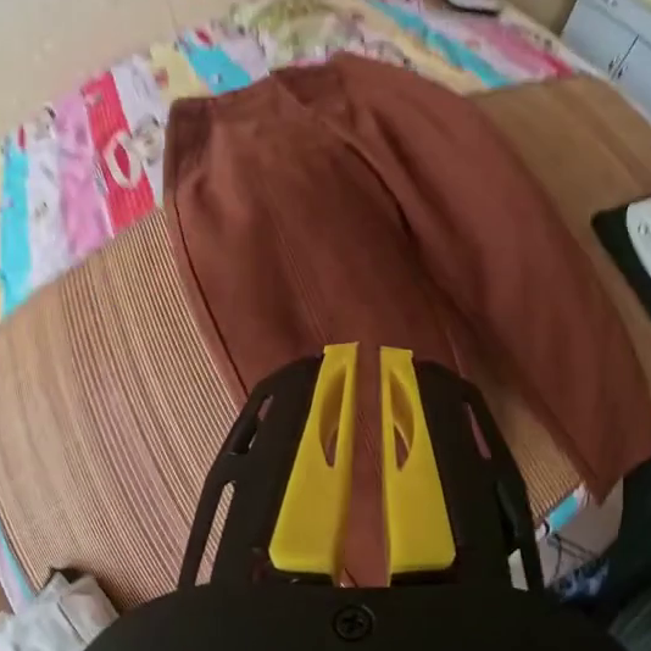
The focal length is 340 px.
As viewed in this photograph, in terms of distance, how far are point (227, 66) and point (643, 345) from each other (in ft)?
4.617

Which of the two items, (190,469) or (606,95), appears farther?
(606,95)

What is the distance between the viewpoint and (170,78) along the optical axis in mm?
909

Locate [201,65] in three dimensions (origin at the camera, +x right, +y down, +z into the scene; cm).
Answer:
(-43.2, -86.0, 92.8)

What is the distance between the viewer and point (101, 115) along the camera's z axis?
34.16 inches

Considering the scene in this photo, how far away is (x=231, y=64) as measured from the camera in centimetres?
92.3

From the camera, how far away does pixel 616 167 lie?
28.87 inches

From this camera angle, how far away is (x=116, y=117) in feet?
2.807

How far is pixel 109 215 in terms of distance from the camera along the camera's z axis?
72.7cm

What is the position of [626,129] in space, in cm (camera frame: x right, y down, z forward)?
(101.5, -72.7, 79.5)

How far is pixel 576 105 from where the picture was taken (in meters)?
0.832

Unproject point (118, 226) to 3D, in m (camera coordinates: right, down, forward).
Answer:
(-0.482, -0.234, 0.713)

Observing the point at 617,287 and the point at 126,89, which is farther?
the point at 126,89

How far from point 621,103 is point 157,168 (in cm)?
161.3

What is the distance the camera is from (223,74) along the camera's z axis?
901 millimetres

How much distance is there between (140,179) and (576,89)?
1.436m

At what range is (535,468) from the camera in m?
0.492

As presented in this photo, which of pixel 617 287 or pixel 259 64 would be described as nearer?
pixel 617 287

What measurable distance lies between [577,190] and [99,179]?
124.9 centimetres

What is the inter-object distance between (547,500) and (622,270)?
0.584m

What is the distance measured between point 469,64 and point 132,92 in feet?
3.662
